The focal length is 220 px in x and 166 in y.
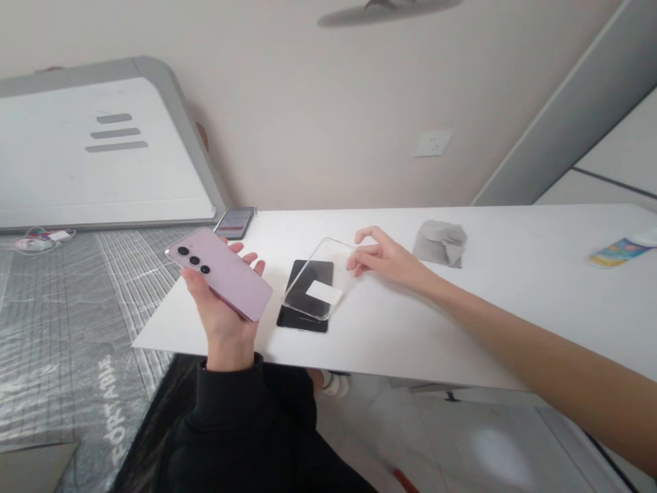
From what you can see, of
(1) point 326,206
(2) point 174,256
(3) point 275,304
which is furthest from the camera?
(1) point 326,206

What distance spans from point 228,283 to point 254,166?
2.789 feet

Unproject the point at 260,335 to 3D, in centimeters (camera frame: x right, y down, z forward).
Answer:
(-9.5, 16.6, 28.9)

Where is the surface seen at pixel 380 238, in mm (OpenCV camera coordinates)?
(70, -14, 330)

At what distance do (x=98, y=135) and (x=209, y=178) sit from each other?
12.94 inches

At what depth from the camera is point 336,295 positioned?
1.059 ft

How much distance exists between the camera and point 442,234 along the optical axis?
1.573 feet

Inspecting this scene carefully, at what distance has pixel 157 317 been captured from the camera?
0.986 ft

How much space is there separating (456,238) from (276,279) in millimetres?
347

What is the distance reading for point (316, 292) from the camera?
316 mm

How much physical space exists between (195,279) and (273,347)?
7.09 inches

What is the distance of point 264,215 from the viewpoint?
568mm

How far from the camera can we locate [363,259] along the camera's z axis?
328mm

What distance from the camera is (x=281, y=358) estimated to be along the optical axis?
0.271m

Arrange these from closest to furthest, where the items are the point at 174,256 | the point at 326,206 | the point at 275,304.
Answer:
the point at 174,256 < the point at 275,304 < the point at 326,206

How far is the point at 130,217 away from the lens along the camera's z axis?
716 mm

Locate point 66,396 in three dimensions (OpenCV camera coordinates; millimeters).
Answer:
(-508, 392, 320)

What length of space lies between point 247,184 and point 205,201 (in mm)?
238

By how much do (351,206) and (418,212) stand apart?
1.277 ft

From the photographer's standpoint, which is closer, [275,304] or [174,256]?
[174,256]

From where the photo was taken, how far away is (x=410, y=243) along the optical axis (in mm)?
478
